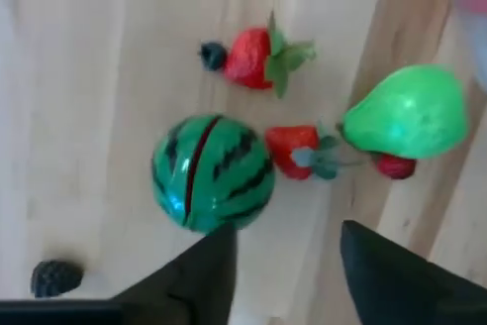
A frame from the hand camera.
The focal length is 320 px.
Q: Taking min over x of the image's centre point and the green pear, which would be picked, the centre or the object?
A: The centre
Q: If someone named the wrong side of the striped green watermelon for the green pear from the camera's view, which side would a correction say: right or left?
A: Right
